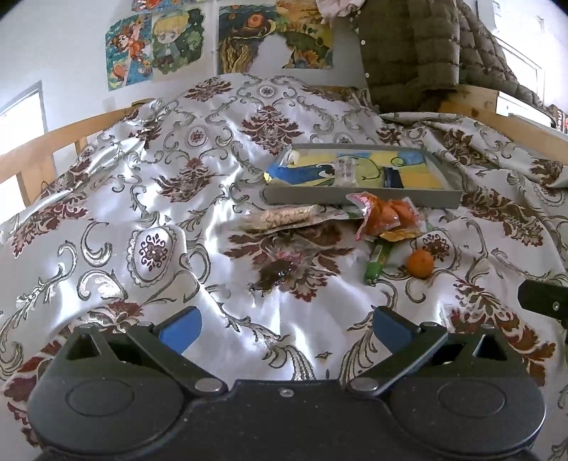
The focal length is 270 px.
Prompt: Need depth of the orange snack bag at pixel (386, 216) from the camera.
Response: approx. 32.3 centimeters

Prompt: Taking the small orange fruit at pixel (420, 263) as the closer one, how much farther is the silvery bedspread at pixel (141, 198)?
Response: approx. 11.2 centimeters

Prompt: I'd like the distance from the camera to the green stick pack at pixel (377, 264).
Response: approx. 30.0 centimeters

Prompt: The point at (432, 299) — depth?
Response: approx. 22.1 centimeters

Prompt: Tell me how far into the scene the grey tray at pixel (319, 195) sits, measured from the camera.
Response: approx. 43.6 centimeters

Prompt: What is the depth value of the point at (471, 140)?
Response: approx. 47.8 centimeters

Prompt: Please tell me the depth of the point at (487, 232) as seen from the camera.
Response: approx. 30.6 centimeters

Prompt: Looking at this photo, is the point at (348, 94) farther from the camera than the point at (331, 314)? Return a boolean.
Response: true

